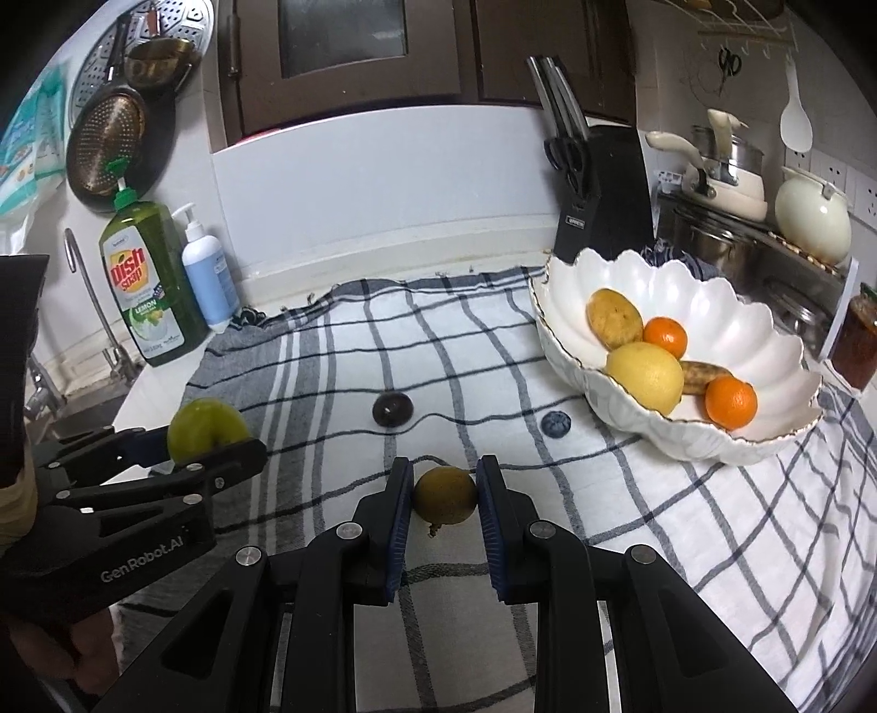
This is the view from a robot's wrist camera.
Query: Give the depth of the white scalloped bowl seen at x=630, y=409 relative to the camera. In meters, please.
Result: roughly 0.165 m
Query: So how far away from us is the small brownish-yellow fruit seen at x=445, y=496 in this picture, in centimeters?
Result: roughly 10.8 cm
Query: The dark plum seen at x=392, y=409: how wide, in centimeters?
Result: roughly 3.0 cm
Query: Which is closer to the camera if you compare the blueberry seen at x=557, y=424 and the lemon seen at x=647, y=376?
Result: the lemon
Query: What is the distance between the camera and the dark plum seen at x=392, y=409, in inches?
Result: roughly 9.4 in
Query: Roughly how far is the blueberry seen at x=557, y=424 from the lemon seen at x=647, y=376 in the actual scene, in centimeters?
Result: roughly 7.1 cm
